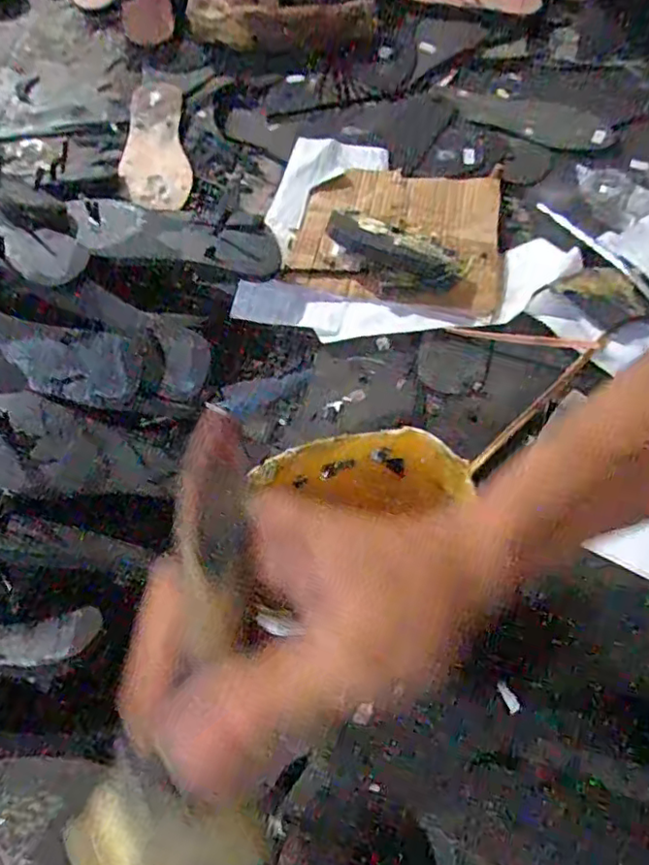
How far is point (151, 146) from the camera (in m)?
0.780
